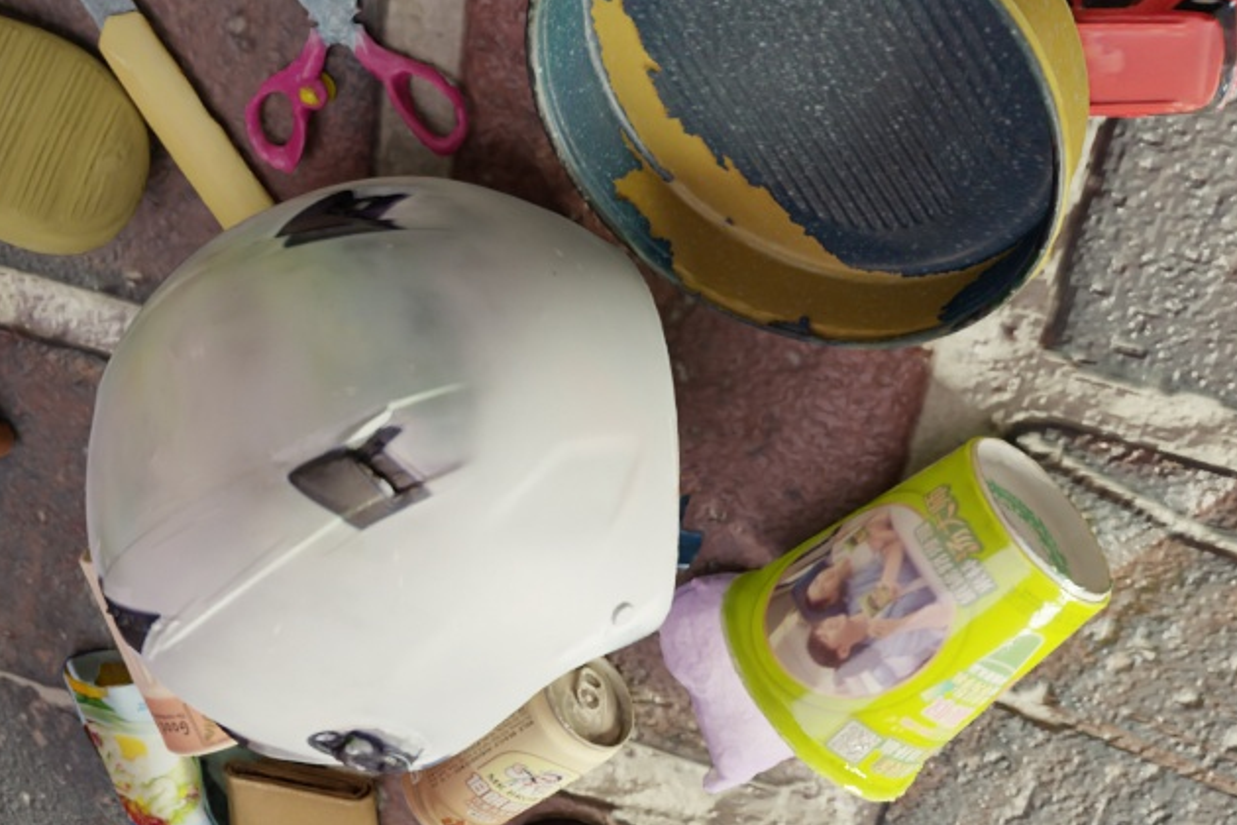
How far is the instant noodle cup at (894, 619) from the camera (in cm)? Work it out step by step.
Edge pixels: (772, 728), (1048, 475)
Physical span ≈ 14.9 cm
Apparent span = √((1048 − 772)² + (728 − 475)²) = 374 px
Focal length ≈ 1800 px
Distance from the camera = focal length × physical span ÷ apparent span = 1800 × 14.9 ÷ 374 = 71.7 cm
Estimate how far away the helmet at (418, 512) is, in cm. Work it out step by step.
Edge pixels: (83, 475), (678, 475)
Physical span ≈ 22.5 cm
Apparent span = 678 − 83 = 595 px
Distance from the camera = focal length × physical span ÷ apparent span = 1800 × 22.5 ÷ 595 = 68.1 cm
